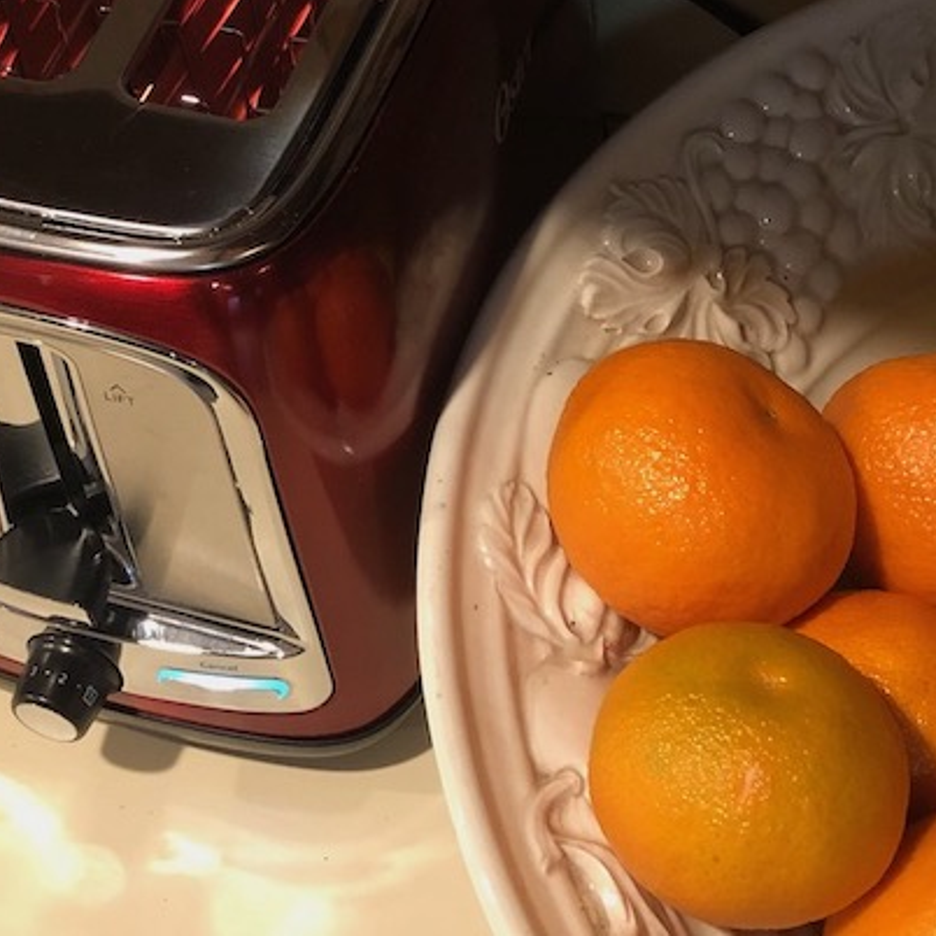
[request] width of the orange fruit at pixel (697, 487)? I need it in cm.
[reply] 7.5 cm
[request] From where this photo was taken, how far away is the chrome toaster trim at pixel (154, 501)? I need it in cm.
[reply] 60.8 cm
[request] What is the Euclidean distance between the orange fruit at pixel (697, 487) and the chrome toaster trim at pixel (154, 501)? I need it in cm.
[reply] 13.6 cm
